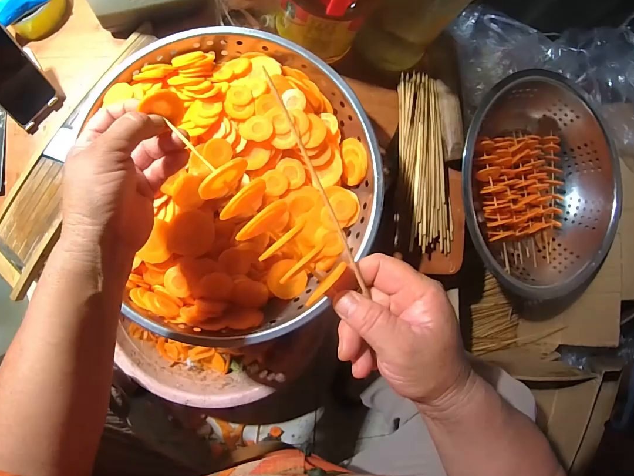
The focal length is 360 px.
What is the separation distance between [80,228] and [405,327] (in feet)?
0.708

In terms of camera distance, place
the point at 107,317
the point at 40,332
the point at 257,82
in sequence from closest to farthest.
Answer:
the point at 40,332 → the point at 107,317 → the point at 257,82

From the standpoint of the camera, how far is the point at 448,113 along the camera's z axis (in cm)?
47.3

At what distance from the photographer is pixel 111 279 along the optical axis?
0.215 meters

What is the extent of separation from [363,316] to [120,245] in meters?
0.168

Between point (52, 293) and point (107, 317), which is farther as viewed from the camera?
point (107, 317)

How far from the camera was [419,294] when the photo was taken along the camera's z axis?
0.233 m

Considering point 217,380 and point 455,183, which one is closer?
point 455,183

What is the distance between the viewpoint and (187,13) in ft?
1.331

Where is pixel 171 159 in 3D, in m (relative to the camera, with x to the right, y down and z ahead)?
(-0.114, -0.061, 0.262)

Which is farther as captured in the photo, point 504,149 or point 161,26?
point 504,149

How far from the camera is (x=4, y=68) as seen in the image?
634 mm

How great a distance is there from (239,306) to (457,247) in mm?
319

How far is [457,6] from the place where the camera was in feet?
1.071

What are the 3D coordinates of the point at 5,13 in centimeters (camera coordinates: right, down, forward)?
(-45.0, -31.6, 29.7)

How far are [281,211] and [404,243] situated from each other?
10.10 inches

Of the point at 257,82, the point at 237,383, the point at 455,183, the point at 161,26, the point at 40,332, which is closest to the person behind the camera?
the point at 40,332

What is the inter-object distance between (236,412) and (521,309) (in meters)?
0.666

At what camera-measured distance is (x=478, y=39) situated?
1.810 feet

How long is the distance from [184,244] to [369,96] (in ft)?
1.045

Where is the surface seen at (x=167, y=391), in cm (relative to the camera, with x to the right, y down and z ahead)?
(-22.9, 25.0, 50.4)

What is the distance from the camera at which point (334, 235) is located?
0.396m

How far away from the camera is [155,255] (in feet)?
1.121
